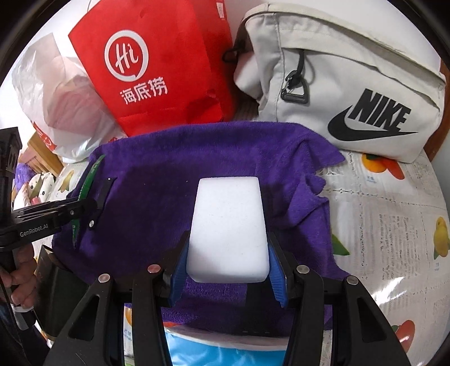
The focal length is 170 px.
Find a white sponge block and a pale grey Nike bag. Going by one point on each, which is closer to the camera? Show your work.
White sponge block: at (228, 250), depth ≈ 10.1 cm
Pale grey Nike bag: at (317, 71), depth ≈ 13.2 cm
Comparison: 10.1 < 13.2
Answer: white sponge block
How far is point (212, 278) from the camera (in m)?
0.09
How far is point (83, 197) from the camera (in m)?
0.15
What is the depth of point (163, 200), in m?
0.20
